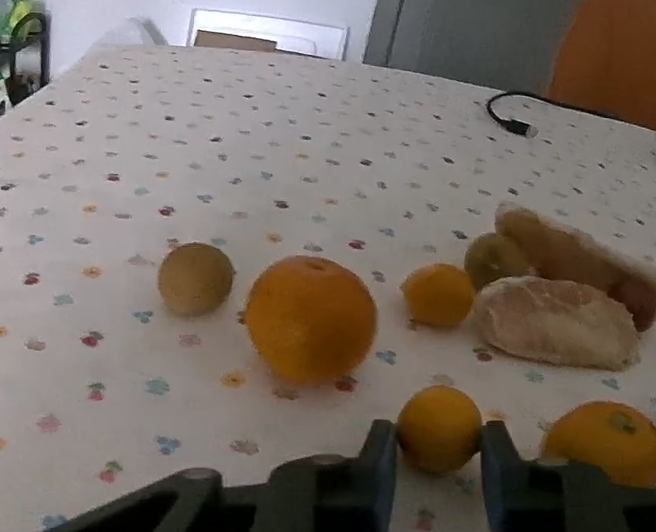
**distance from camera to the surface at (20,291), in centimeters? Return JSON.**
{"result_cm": 21.0}

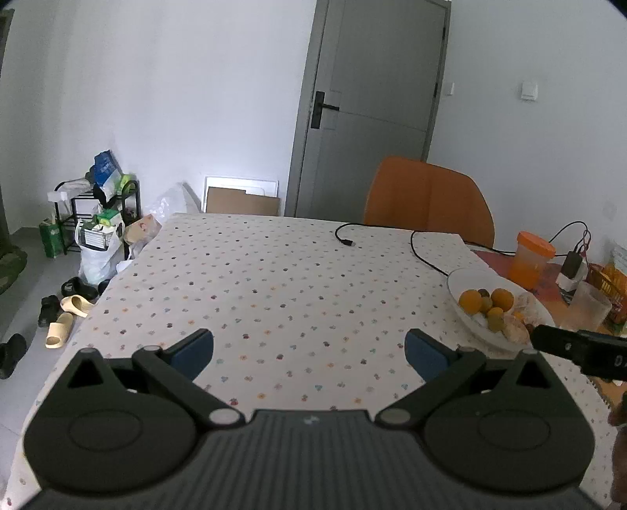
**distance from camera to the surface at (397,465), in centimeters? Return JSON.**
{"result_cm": 4.3}

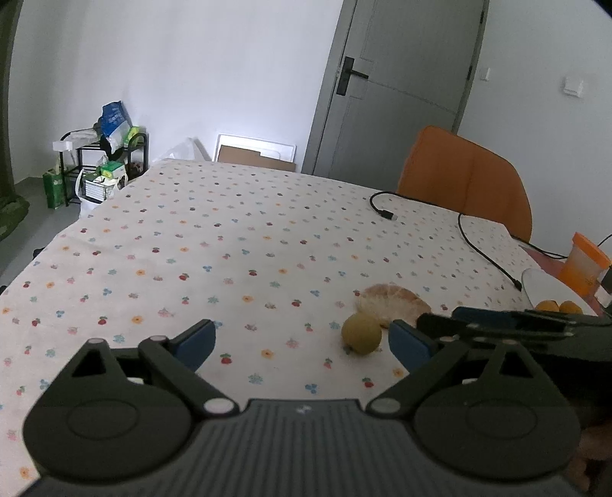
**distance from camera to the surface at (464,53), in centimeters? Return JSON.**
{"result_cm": 121.2}

